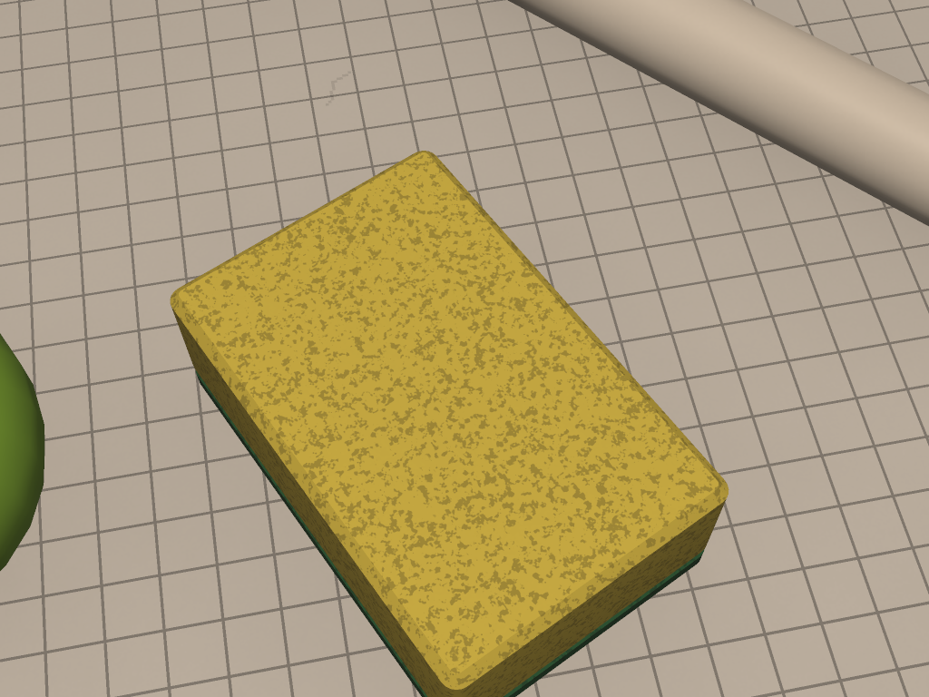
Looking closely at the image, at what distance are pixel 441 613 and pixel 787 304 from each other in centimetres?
11.4

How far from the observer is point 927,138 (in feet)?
0.923

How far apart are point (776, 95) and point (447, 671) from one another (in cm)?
14.9

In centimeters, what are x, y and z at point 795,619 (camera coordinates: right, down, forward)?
(6.3, 5.2, 25.6)

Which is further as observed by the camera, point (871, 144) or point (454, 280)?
point (871, 144)

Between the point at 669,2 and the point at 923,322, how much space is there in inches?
3.54

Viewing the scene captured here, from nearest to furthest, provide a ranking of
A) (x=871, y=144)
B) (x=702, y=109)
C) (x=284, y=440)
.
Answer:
(x=284, y=440) → (x=871, y=144) → (x=702, y=109)

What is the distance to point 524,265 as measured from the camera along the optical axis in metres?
0.255

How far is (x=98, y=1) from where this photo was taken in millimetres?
334

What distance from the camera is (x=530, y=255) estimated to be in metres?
0.296

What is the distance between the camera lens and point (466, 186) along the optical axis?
30.6cm

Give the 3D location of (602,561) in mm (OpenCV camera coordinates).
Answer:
(23, 36, 226)

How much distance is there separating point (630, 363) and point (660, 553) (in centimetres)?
6.0

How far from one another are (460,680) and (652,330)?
0.099 metres

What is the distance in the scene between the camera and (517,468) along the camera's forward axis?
0.234 metres

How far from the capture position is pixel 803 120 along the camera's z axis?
0.954 ft

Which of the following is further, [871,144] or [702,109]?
[702,109]

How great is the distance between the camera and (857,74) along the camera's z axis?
11.36 inches

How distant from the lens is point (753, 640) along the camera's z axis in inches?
9.99

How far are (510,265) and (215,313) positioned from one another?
0.184 ft

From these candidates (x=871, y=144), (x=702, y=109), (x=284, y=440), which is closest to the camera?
(x=284, y=440)

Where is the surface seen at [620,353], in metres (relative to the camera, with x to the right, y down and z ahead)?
(0.033, 0.001, 0.284)

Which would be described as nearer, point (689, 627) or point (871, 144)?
point (689, 627)
